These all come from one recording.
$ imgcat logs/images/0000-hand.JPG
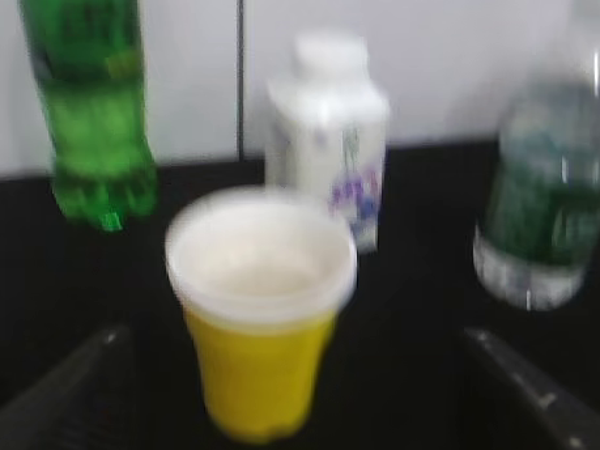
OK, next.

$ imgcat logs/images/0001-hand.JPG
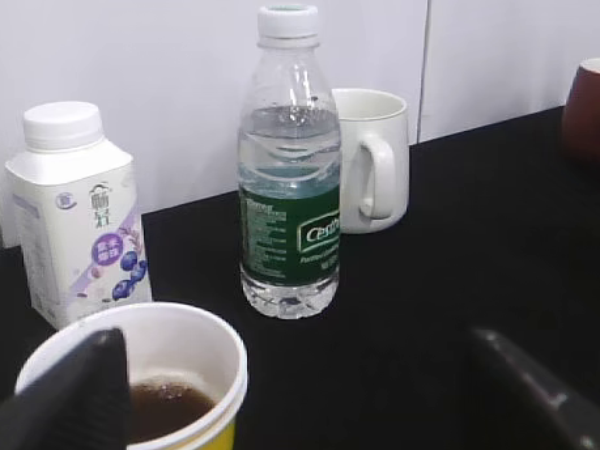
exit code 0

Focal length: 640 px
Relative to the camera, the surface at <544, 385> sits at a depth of 87 mm.
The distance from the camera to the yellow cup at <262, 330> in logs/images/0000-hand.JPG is 223 mm.
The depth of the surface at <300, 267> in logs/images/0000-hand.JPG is 248 mm.
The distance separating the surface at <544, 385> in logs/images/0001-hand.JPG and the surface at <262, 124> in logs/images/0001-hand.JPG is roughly 273 mm.
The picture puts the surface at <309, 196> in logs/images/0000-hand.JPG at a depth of 343 mm.
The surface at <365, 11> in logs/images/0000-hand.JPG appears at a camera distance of 442 mm.
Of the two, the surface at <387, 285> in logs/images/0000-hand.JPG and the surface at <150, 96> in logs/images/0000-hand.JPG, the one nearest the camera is the surface at <387, 285> in logs/images/0000-hand.JPG.
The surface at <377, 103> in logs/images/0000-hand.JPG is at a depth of 337 mm.
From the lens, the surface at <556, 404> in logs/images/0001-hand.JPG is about 83 mm away.
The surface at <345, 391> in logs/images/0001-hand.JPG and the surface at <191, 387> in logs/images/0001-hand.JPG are 106 mm apart.
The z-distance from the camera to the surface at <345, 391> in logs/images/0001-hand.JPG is 316 mm.
